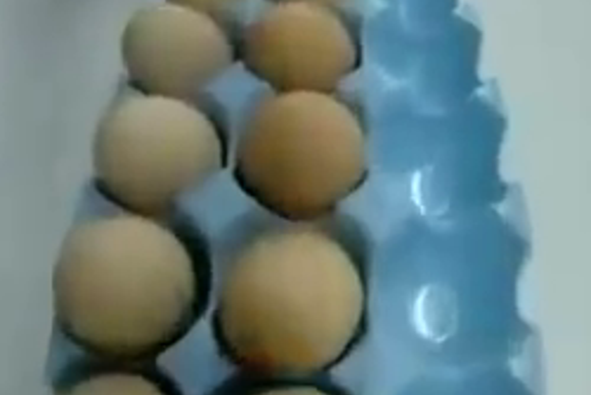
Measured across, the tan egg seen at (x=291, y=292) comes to 3.7 centimeters.
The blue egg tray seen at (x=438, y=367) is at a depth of 13.3 centimeters.
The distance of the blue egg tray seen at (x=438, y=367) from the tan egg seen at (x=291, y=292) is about 5.0 centimeters.
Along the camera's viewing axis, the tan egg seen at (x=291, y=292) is 12.1 centimeters out.
